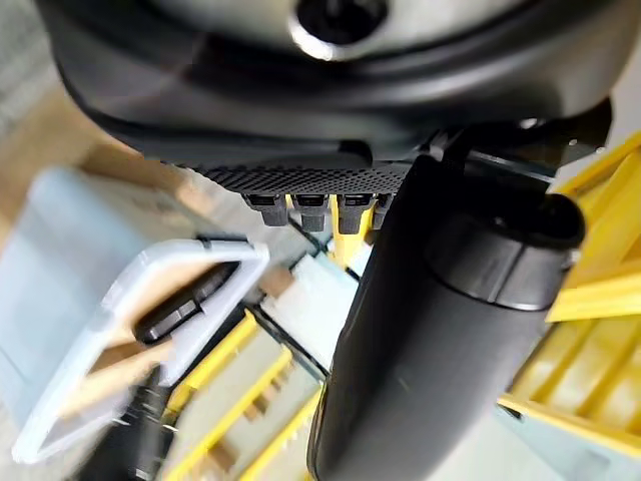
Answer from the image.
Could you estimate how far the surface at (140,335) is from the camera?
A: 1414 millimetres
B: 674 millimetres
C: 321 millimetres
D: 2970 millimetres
B

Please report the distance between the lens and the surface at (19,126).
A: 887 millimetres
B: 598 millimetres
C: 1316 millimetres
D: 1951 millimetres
B

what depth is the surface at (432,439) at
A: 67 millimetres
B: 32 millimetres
A

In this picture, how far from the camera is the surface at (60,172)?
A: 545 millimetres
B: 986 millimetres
A

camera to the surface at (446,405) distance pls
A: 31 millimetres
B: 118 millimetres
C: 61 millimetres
C

